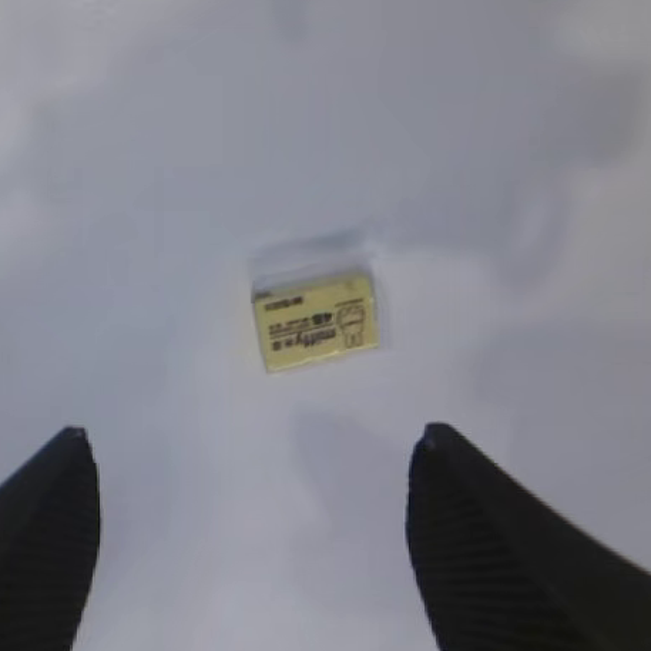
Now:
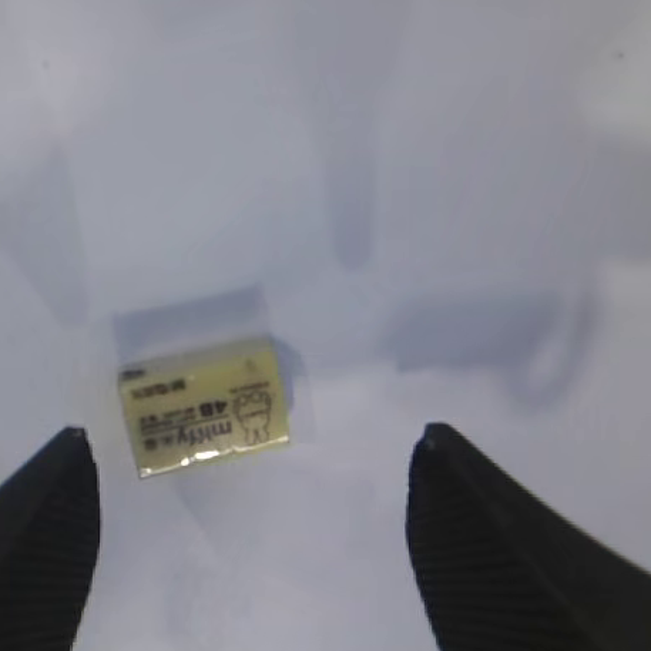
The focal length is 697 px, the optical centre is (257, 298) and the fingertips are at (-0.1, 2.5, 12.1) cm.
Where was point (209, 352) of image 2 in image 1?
[317, 280]
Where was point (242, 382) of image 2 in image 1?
[344, 298]
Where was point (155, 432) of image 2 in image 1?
[280, 336]
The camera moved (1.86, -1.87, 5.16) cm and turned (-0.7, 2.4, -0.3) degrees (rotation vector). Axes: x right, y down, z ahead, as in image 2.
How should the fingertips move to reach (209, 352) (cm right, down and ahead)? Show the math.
Same point in image 1: (317, 280)
Lens distortion: small
With the camera's turn undone = (317, 280) rotated by (0.7, -2.4, 0.3) degrees = (288, 272)
Parallax in y = 272 - 352 = -80 px
Pixels from centre = 272 - 298 = -26 px
Depth = (focal length * move down - pixels from centre * move ahead) / parallax = (697 * (-1.87) - (-26) * 5.16) / (-80) = (-1303.39 - (-134.16)) / (-80) = -1169.23 / (-80) = 14.6 cm
Right of the camera = (x - centre x) * depth / focal length = (209 - 257) * 14.6 / 697 = -1.0 cm
Down from the camera = (y - centre y) * depth / focal length = (352 - 298) * 14.6 / 697 = 1.1 cm
From the fingertips = (right, down, depth) - fingertips = (-1.0, 1.1, 14.6) - (-0.1, 2.5, 12.1) = (-0.9, -1.4, 2.5) cm
If I closed now, would that point be between the fingertips? no
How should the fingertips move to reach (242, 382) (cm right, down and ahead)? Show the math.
Same point in image 1: (344, 298)
Lens distortion: small
With the camera's turn undone = (344, 298) rotated by (0.7, -2.4, 0.3) degrees = (315, 290)
Parallax in y = 290 - 382 = -92 px
Pixels from centre = 290 - 298 = -8 px
Depth = (focal length * move down - pixels from centre * move ahead) / parallax = (697 * (-1.87) - (-8) * 5.16) / (-92) = (-1303.39 - (-41.28)) / (-92) = -1262.11 / (-92) = 13.7 cm
Right of the camera = (x - centre x) * depth / focal length = (242 - 257) * 13.7 / 697 = -0.3 cm
Down from the camera = (y - centre y) * depth / focal length = (382 - 298) * 13.7 / 697 = 1.7 cm
From the fingertips = (right, down, depth) - fingertips = (-0.3, 1.7, 13.7) - (-0.1, 2.5, 12.1) = (-0.2, -0.8, 1.6) cm
If I closed now, would that point be between the fingertips? no
